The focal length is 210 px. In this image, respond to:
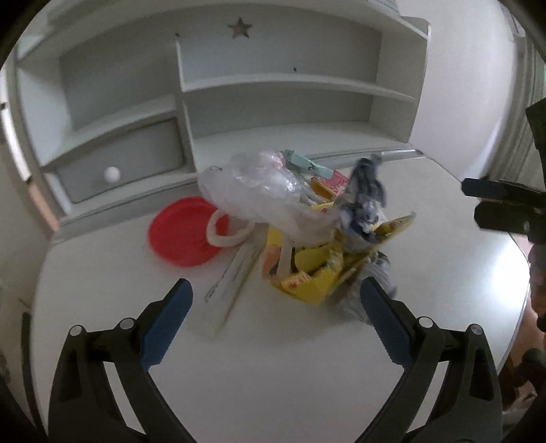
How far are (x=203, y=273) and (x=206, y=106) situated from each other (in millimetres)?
330

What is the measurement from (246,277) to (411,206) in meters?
0.239

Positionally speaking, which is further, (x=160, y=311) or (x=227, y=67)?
(x=227, y=67)

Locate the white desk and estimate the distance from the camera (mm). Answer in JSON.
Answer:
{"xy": [273, 382], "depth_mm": 109}

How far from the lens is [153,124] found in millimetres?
222

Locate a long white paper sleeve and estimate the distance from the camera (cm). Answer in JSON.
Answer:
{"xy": [232, 276], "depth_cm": 16.7}

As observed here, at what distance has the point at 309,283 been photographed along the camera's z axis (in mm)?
116

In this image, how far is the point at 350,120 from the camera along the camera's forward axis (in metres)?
0.475

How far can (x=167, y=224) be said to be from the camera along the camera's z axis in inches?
7.86

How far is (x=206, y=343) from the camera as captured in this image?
126mm

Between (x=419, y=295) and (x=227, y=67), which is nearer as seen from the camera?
(x=419, y=295)

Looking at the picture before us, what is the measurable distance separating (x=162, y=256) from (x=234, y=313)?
0.279ft

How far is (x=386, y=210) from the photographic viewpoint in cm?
23.7

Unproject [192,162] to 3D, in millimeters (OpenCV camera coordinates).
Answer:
(-110, -85, 270)

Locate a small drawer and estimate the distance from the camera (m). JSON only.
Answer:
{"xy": [119, 164], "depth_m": 0.239}

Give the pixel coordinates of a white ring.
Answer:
(227, 232)

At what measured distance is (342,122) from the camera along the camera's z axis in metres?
0.468

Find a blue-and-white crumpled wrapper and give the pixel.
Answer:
(365,201)

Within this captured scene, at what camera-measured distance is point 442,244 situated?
0.198 metres

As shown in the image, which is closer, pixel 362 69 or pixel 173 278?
pixel 173 278

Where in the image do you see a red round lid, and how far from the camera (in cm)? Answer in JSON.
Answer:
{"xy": [181, 235], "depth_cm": 19.1}

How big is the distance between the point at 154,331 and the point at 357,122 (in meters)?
0.594

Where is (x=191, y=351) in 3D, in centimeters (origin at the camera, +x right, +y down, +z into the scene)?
(-5.6, 8.9, 12.0)
